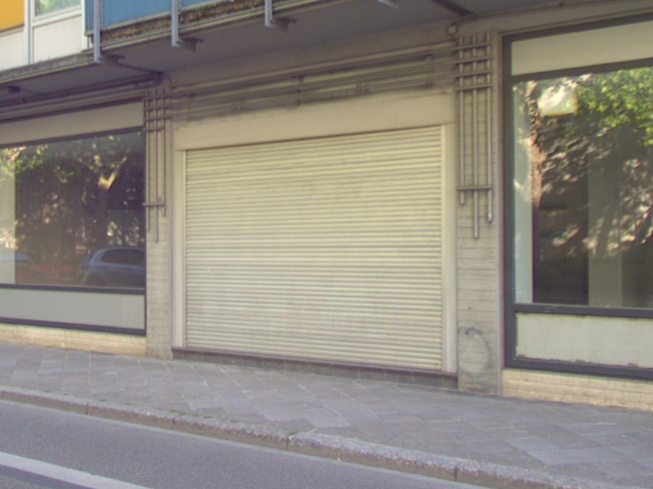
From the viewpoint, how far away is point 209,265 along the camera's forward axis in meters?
10.1

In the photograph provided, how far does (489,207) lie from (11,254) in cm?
789

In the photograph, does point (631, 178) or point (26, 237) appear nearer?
point (631, 178)

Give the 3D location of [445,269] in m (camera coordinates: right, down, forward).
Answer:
(1.13, 0.24, 8.69)

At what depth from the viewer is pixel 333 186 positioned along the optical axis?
9.32 meters

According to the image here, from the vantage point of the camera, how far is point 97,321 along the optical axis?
11.0 m

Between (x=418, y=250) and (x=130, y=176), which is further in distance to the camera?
(x=130, y=176)

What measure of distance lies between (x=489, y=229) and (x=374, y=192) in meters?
1.28

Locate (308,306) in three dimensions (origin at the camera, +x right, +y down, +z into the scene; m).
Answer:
(-0.22, 0.67, 9.45)

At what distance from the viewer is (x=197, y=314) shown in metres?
10.2

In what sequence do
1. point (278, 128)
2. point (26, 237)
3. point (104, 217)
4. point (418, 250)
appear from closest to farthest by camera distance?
point (418, 250) < point (278, 128) < point (26, 237) < point (104, 217)

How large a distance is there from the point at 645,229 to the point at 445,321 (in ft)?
25.2

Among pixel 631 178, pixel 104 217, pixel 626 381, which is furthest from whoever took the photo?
pixel 104 217

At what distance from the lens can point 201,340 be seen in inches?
400

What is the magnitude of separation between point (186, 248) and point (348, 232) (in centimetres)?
221

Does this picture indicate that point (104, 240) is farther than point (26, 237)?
Yes

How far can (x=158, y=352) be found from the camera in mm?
10379

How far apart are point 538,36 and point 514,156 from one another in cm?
109

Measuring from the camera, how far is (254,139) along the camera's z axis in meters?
9.77

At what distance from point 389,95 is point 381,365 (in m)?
2.75

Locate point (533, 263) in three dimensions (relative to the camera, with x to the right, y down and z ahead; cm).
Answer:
(198, 18, 888)

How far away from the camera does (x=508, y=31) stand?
842 centimetres

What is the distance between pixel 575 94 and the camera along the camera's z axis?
334 inches
